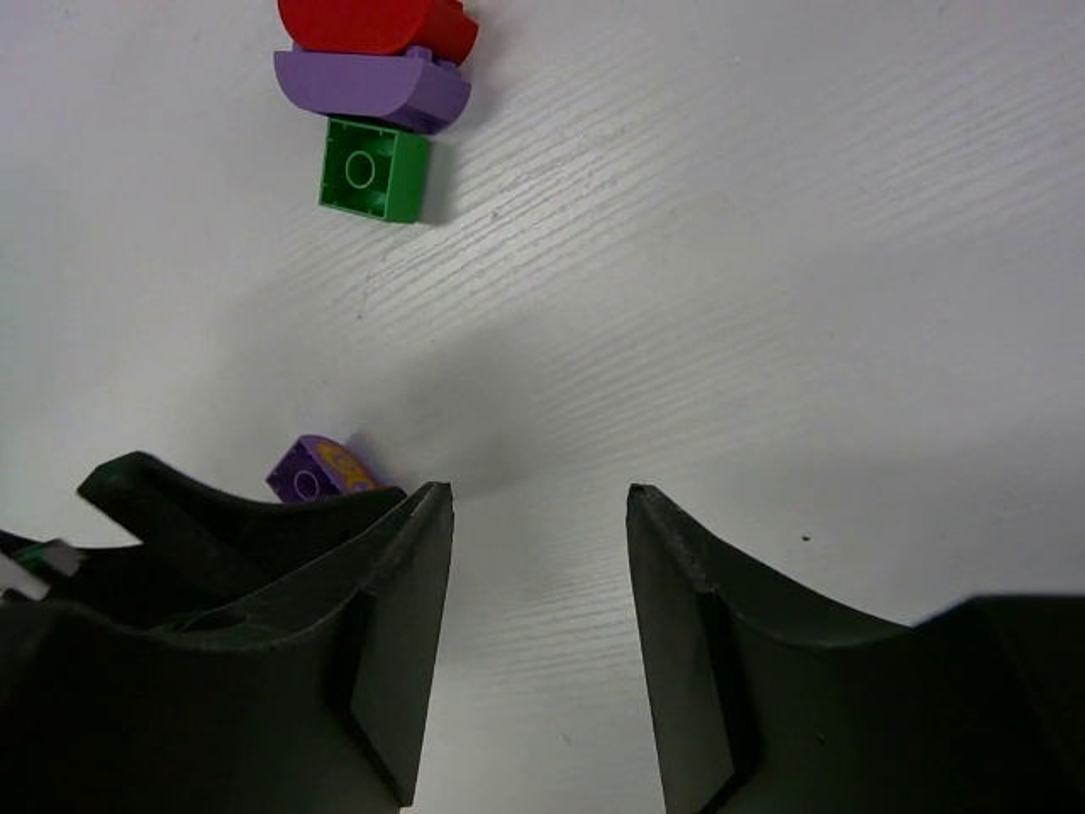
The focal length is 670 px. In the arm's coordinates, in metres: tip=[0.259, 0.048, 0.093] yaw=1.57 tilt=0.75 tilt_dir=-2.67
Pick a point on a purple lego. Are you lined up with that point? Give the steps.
Purple lego: pixel (412, 92)
Spot straight below the gripper: (647, 412)
Offset right in the image ≈ -0.071 m
Offset up in the image ≈ 0.107 m
Image right, in the arm's axes = (cos(yaw), sin(yaw)) = (cos(1.57), sin(1.57)) = (0.001, 1.000)
Image up, in the arm's axes = (-sin(yaw), cos(yaw)) = (-1.000, 0.001)
Move = offset right * image right + offset up * image up = -0.071 * (0.001, 1.000) + 0.107 * (-1.000, 0.001) = (-0.107, -0.071) m
Goal = tip + move = (0.259, 0.048) + (-0.107, -0.071) = (0.152, -0.023) m
Distance to move = sqrt((-0.107)^2 + (-0.071)^2) = 0.128 m
Lined up (within 0.02 m)? 0.128 >= 0.02, so no
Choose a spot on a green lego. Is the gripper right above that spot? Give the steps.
Green lego: pixel (375, 165)
Spot straight below the gripper: (647, 412)
Offset right in the image ≈ -0.095 m
Offset up in the image ≈ 0.087 m
Image right, in the arm's axes = (cos(yaw), sin(yaw)) = (cos(1.57), sin(1.57)) = (0.001, 1.000)
Image up, in the arm's axes = (-sin(yaw), cos(yaw)) = (-1.000, 0.001)
Move = offset right * image right + offset up * image up = -0.095 * (0.001, 1.000) + 0.087 * (-1.000, 0.001) = (-0.087, -0.095) m
Goal = tip + move = (0.259, 0.048) + (-0.087, -0.095) = (0.172, -0.047) m
Distance to move = sqrt((-0.087)^2 + (-0.095)^2) = 0.129 m
Lined up (within 0.02 m)? 0.129 >= 0.02, so no
